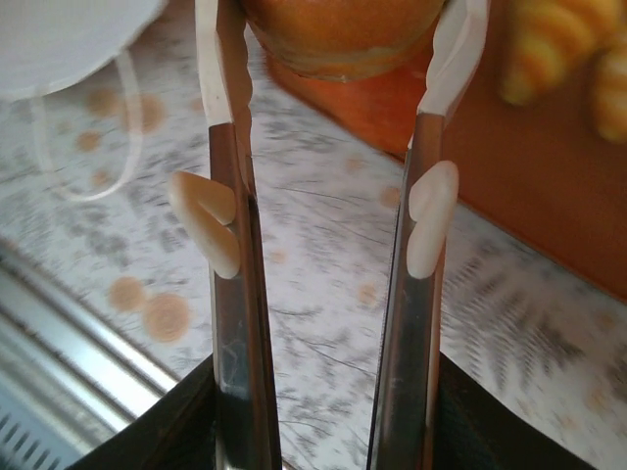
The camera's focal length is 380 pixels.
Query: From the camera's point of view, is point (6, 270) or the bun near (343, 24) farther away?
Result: point (6, 270)
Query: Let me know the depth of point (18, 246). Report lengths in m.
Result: 0.329m
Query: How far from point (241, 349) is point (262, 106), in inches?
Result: 11.3in
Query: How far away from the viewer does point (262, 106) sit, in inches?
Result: 12.9in
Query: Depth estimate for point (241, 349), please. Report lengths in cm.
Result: 7.7cm
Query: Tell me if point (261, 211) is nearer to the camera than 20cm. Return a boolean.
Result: false
